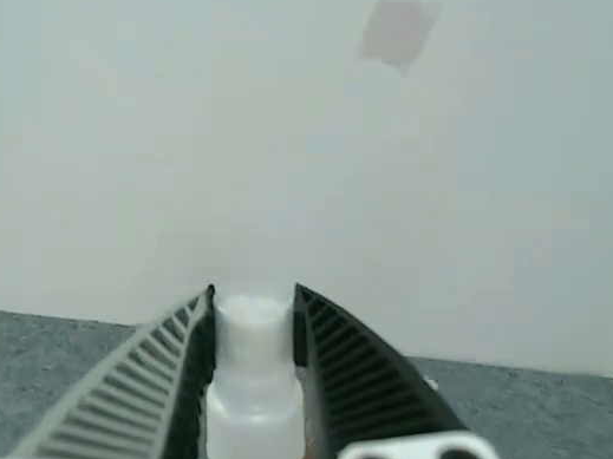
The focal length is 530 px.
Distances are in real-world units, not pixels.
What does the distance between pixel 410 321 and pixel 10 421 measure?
396 mm

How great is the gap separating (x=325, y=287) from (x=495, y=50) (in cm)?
27.4

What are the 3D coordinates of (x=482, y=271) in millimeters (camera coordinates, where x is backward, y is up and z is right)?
(-566, -44, 184)

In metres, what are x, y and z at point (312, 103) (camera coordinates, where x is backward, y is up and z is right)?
(-0.460, 0.110, 0.005)

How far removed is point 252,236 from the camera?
1.701 ft

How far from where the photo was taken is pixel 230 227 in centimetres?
50.8

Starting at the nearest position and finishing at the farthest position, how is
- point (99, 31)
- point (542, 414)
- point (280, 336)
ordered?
point (280, 336) < point (99, 31) < point (542, 414)

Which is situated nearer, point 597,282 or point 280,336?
point 280,336

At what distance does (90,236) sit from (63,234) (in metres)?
0.024

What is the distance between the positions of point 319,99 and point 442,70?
0.106 m

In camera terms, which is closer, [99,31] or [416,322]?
[99,31]

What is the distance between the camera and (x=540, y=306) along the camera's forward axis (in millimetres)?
591

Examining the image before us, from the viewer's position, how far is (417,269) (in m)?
0.561

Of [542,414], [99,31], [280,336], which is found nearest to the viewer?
[280,336]

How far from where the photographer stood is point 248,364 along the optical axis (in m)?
0.128

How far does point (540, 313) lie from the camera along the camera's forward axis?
596 millimetres

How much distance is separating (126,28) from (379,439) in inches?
16.03

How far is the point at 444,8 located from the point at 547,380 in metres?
0.424

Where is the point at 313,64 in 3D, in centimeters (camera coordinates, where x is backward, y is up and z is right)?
(-44.1, 13.8, 0.6)

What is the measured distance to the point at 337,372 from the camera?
9.9 centimetres

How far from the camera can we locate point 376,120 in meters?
0.475

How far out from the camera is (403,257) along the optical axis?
21.78 inches
